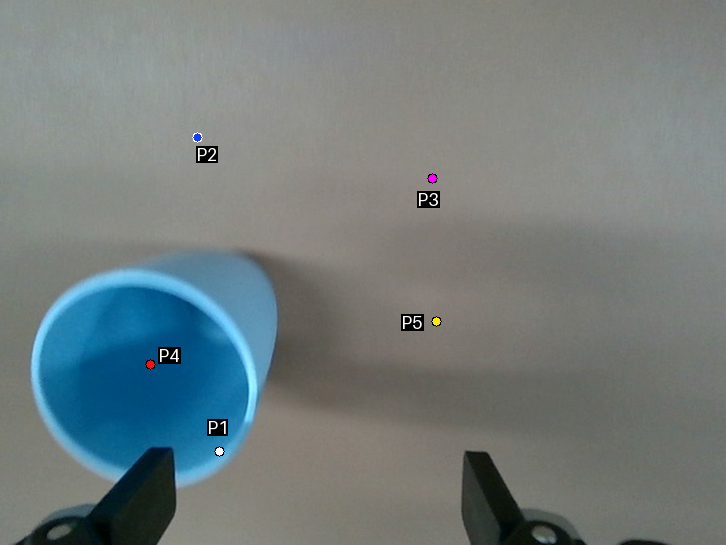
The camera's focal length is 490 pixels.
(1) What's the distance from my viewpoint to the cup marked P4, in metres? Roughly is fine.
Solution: 0.23 m
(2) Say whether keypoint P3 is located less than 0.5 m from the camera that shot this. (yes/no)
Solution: yes
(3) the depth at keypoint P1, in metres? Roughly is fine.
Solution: 0.18 m
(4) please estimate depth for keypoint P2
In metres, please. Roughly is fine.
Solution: 0.25 m
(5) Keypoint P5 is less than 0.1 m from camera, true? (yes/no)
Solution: no
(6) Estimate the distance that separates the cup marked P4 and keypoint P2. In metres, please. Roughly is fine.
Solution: 0.11 m
